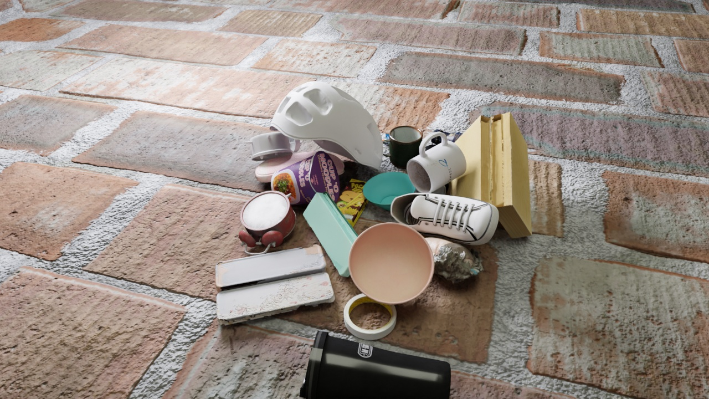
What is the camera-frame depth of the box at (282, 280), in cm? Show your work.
Edge pixels: (216, 297), (328, 273)
Real size across the line of sight ≈ 21.8 cm
Size in the image = √((328 − 216)² + (297 − 273)²) = 115 px
Focal length ≈ 510 px
Distance = focal length × real size / size in the image = 510 × 21.8 / 115 = 96.7 cm
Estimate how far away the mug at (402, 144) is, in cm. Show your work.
Edge pixels: (403, 125), (403, 169)
Real size across the line of sight ≈ 11.1 cm
Size in the image = 169 − 125 = 44 px
Distance = focal length × real size / size in the image = 510 × 11.1 / 44 = 128.7 cm
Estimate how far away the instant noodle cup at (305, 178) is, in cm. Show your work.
Edge pixels: (271, 178), (339, 178)
Real size across the line of sight ≈ 15.3 cm
Size in the image = 339 − 271 = 68 px
Distance = focal length × real size / size in the image = 510 × 15.3 / 68 = 114.8 cm
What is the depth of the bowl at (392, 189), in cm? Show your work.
Edge pixels: (369, 201), (406, 173)
Real size across the line of sight ≈ 10.7 cm
Size in the image = √((406 − 369)² + (201 − 173)²) = 46 px
Distance = focal length × real size / size in the image = 510 × 10.7 / 46 = 118.6 cm
